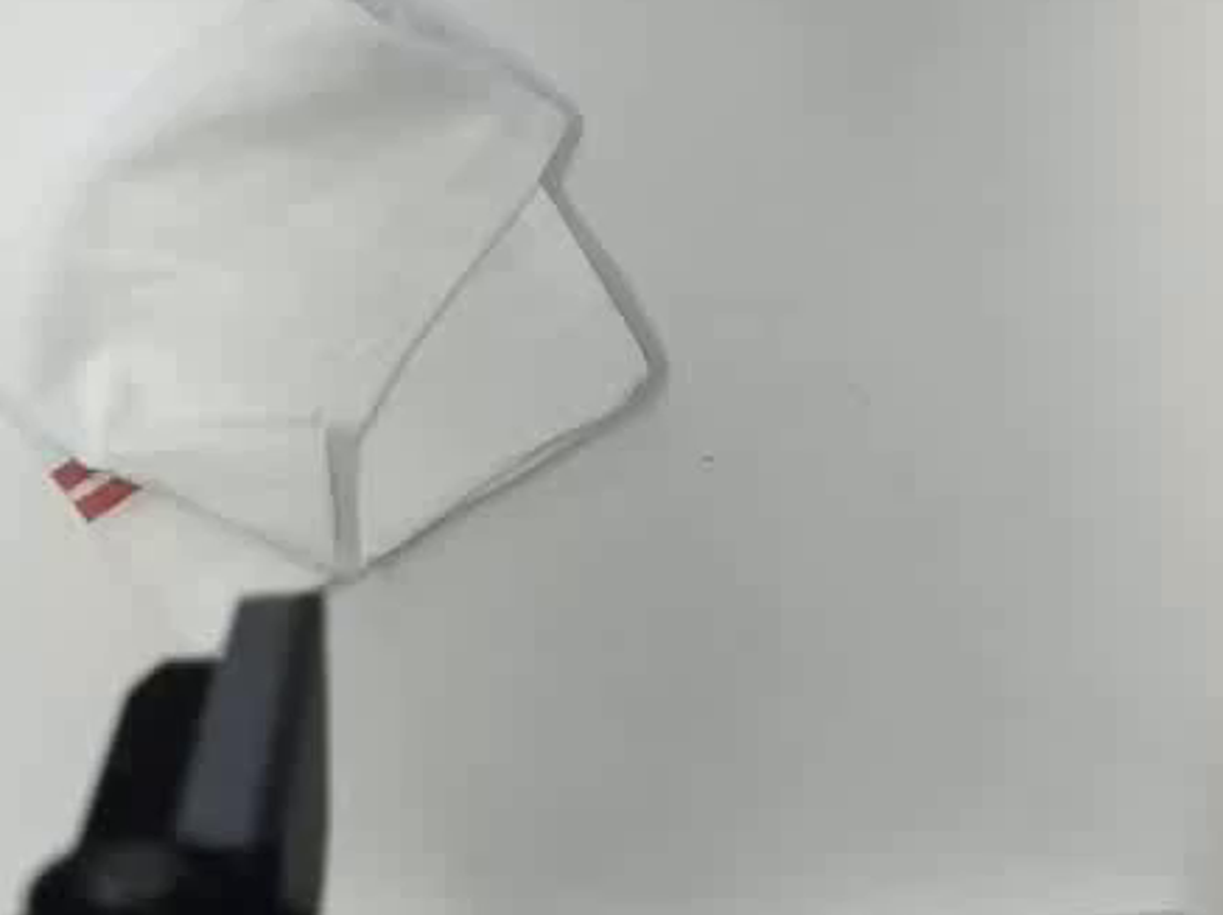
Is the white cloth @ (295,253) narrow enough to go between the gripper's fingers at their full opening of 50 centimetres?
yes
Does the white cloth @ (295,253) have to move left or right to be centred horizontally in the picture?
right
